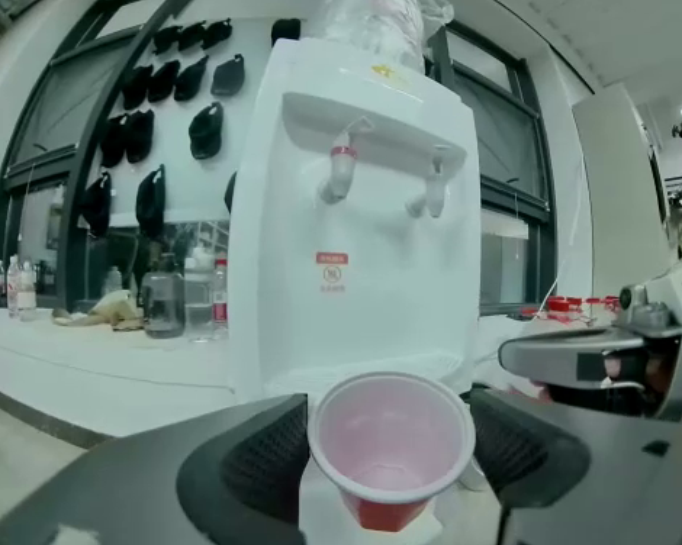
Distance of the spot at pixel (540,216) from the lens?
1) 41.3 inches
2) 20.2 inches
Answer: 1)
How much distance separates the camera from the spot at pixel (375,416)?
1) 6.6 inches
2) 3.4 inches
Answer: 2)
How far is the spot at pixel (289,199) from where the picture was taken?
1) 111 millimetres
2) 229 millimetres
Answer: 2)
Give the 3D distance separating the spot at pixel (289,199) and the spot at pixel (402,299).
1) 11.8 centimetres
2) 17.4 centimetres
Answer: 2)
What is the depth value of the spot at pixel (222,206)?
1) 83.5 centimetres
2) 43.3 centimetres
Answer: 1)
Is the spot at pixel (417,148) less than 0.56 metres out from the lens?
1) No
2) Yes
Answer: 2)
